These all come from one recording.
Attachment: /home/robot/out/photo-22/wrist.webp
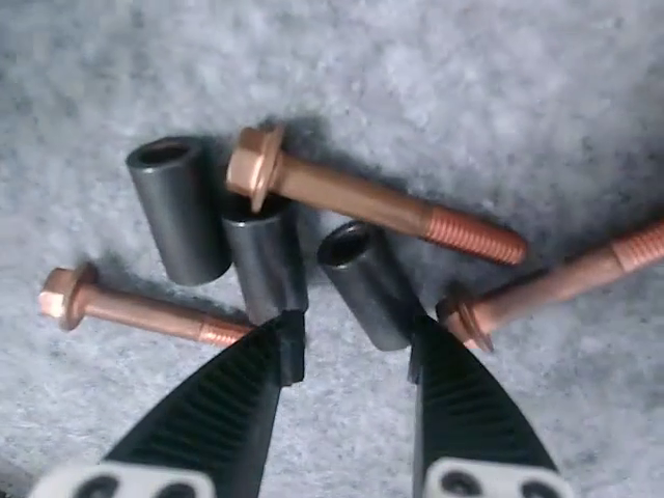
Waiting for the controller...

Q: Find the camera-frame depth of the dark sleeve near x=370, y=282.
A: 12 centimeters
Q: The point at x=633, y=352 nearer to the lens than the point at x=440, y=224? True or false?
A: false
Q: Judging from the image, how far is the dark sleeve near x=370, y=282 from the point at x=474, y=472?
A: 5 centimeters
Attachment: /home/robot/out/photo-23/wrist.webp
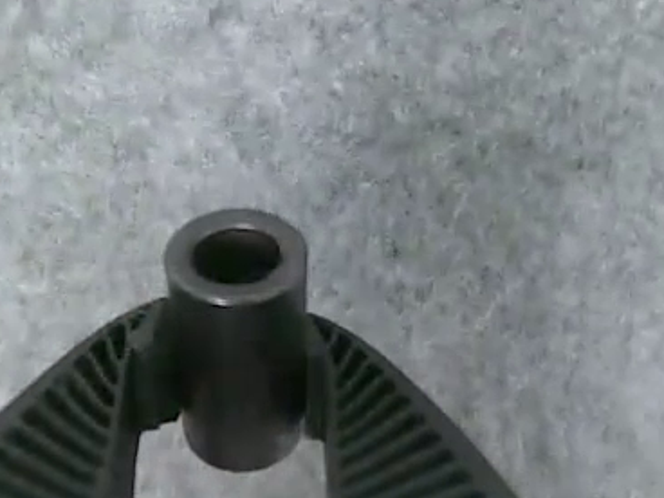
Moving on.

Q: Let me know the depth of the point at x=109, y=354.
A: 12 centimeters
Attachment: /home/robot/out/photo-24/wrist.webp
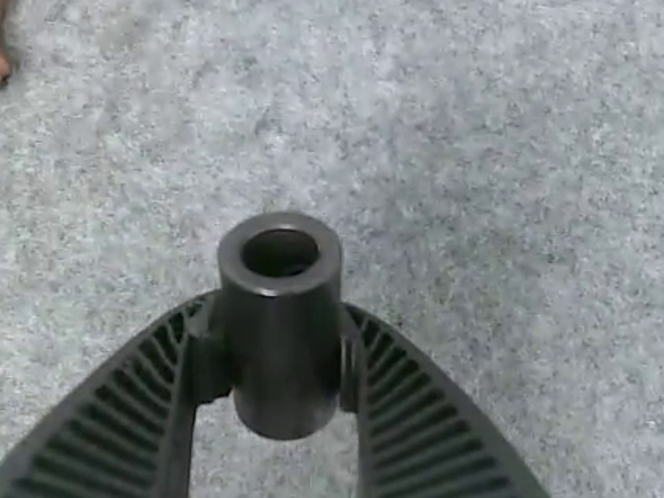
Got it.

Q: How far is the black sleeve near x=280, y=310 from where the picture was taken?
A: 11 centimeters
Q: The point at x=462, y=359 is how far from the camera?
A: 23 centimeters
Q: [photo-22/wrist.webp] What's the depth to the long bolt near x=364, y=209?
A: 11 centimeters
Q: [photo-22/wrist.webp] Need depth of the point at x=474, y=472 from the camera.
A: 7 centimeters
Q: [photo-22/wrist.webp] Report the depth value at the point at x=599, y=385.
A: 15 centimeters
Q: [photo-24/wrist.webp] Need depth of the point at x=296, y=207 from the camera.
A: 24 centimeters
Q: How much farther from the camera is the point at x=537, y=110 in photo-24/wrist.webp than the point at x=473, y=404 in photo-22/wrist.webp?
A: 16 centimeters
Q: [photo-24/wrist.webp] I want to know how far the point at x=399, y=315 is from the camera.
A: 23 centimeters
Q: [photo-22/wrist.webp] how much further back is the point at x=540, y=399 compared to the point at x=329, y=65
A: 5 centimeters
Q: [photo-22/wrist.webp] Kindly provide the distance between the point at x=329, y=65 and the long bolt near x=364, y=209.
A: 3 centimeters
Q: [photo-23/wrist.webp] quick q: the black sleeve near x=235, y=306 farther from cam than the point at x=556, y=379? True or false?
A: false
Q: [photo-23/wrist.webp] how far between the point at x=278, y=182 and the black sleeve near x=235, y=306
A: 12 centimeters
